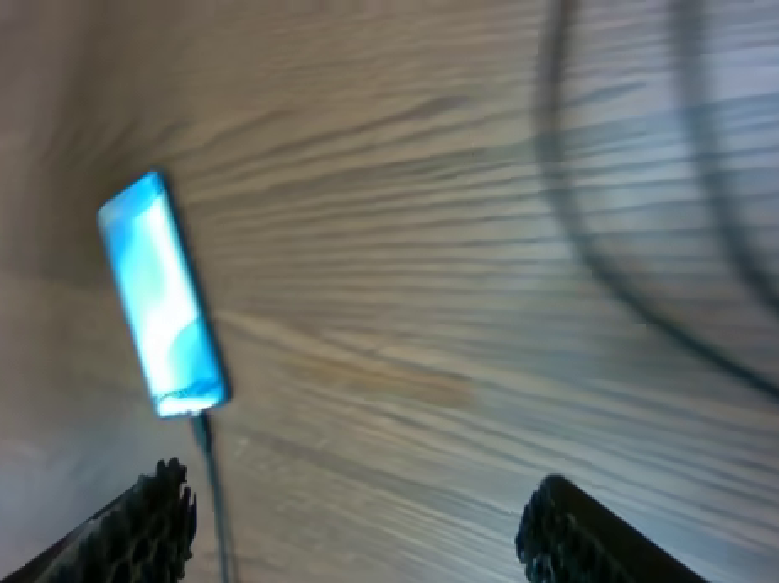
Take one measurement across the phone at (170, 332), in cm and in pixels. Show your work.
Actual size: about 16.0 cm
Edges: (126, 189), (196, 414)
Size in the image = sqrt((196 - 126)^2 + (414 - 189)^2) = 236 px
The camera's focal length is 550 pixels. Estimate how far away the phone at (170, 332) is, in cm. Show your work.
Depth = focal length * actual size / size in the image = 550 * 16.0 / 236 = 37.3 cm
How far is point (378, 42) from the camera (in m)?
0.268
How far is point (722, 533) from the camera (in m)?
0.218
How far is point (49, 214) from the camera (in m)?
0.439
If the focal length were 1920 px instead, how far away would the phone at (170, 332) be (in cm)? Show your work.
Depth = focal length * actual size / size in the image = 1920 * 16.0 / 236 = 130.2 cm
